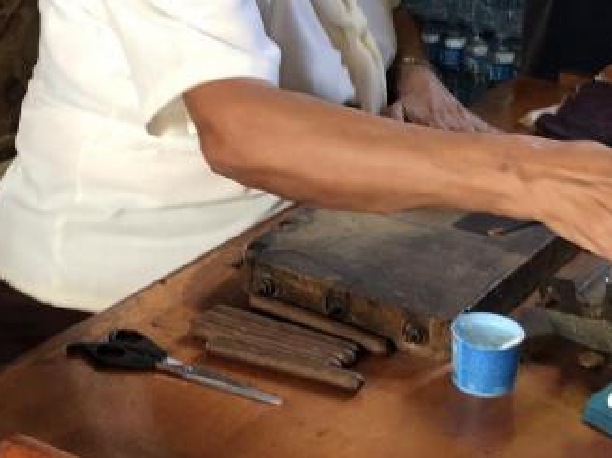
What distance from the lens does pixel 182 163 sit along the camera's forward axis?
155 centimetres

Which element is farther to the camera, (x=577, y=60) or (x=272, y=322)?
(x=577, y=60)

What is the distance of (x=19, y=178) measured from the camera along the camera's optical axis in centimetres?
165

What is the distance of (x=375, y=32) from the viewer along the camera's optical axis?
1987 millimetres

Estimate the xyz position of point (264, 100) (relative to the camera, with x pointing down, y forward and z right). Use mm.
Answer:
(-121, 1347, -39)

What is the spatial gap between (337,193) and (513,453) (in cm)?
32

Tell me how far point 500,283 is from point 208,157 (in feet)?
1.03

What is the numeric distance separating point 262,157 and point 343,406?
28cm

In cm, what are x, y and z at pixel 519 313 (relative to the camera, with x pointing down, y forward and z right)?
(8, 132, 19)

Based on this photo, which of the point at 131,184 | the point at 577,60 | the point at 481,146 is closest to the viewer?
the point at 481,146

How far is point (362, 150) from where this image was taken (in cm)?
130

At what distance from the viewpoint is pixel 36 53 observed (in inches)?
73.8

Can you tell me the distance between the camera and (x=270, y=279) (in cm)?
131

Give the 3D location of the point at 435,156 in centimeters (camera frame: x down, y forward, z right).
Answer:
(-6, 126, 11)

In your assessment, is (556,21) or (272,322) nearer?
(272,322)

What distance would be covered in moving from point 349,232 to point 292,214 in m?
0.09

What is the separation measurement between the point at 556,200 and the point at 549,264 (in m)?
0.19

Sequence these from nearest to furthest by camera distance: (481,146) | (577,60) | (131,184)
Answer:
(481,146) < (131,184) < (577,60)

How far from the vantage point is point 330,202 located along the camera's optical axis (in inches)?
53.6

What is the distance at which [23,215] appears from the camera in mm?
1630

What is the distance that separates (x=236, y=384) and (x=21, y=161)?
1.90 feet

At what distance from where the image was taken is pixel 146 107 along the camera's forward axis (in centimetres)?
141
